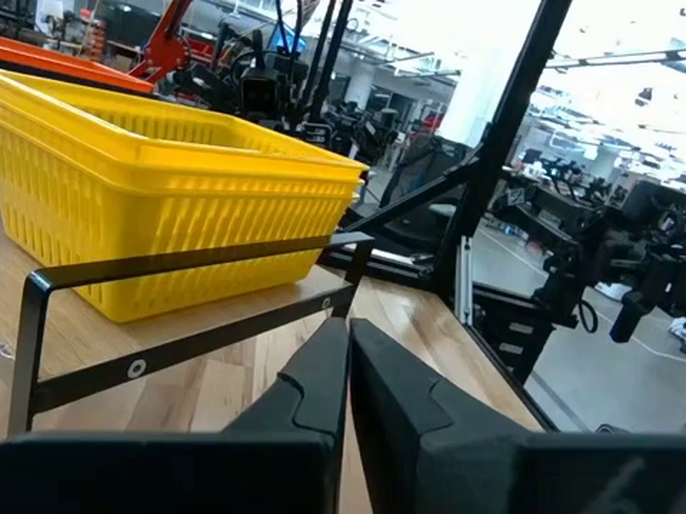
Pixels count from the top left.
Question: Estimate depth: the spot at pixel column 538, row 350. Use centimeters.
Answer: 88.9 centimetres

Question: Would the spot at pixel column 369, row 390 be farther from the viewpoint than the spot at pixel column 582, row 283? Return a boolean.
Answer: false

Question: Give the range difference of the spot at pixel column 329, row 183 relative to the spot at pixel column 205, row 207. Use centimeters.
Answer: 6.4 centimetres

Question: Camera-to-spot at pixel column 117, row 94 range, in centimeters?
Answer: 22.9 centimetres

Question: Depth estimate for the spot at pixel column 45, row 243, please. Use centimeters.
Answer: 17.8 centimetres

